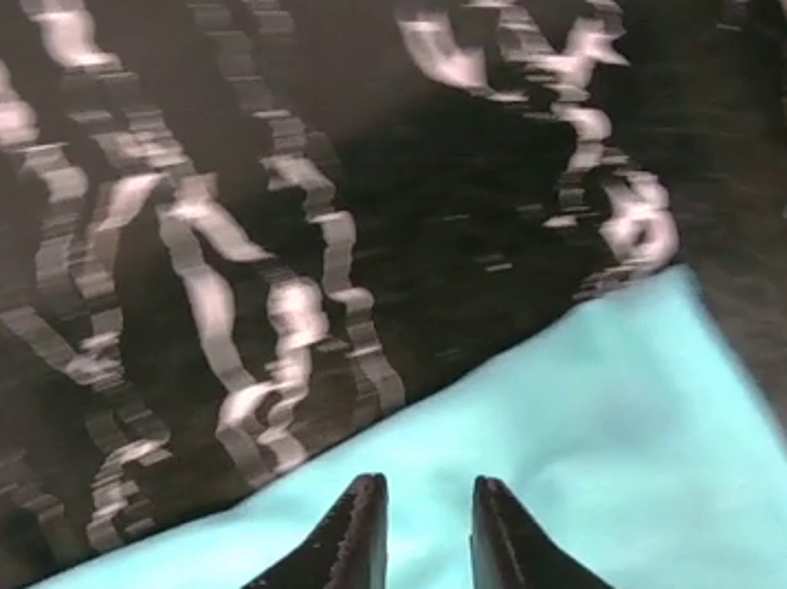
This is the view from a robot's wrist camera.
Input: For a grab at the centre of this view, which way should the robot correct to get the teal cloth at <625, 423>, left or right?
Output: Right
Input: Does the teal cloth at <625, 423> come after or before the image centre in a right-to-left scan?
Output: Before
